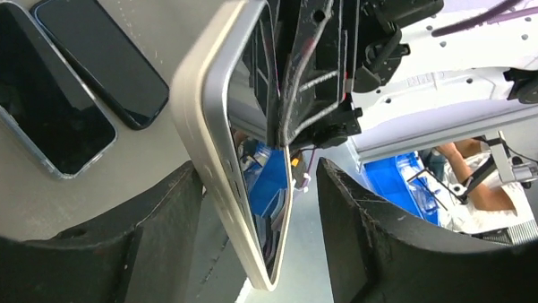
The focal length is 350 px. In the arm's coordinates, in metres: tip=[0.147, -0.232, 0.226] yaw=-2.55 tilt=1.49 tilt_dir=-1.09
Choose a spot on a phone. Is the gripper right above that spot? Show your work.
Phone: at (87, 36)
Spot straight below the gripper: (37, 240)
Offset right in the image ~ -0.021 m (measured in the arm's xy plane; from this camera angle, the point appears right of the landing spot)
Offset up in the image ~ 0.188 m
Image right, in the arm's axes = (cos(yaw), sin(yaw)) = (cos(-2.55), sin(-2.55)) = (-0.830, -0.558)
Image up, in the arm's axes = (-sin(yaw), cos(yaw)) = (0.558, -0.830)
Move = offset right * image right + offset up * image up = -0.021 * (-0.830, -0.558) + 0.188 * (0.558, -0.830) = (0.122, -0.144) m
New position = tip + move = (0.147, -0.232) + (0.122, -0.144) = (0.269, -0.376) m
Length of the move = sqrt(0.122**2 + (-0.144)**2) = 0.189 m
Lined up (within 0.02 m)? 0.189 >= 0.02, so no
